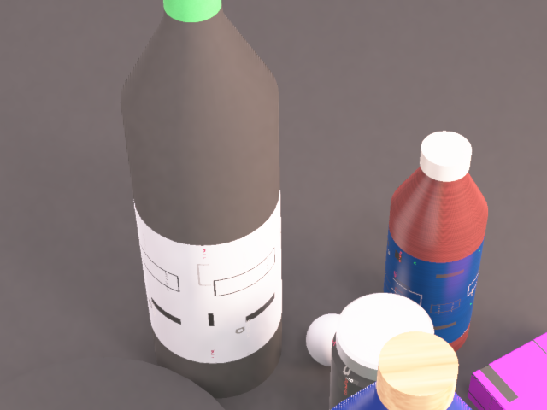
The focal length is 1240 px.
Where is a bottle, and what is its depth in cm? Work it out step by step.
Pixel: (438, 237)
Edges: (388, 231), (482, 246)
Apparent size = √((482 − 388)² + (246 − 231)²) = 95 px
True size ≈ 5.9 cm
Distance = focal length × true size / apparent size = 1240 × 5.9 / 95 = 77.0 cm
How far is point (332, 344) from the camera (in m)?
0.740
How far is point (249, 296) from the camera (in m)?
0.762
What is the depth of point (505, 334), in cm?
86.2
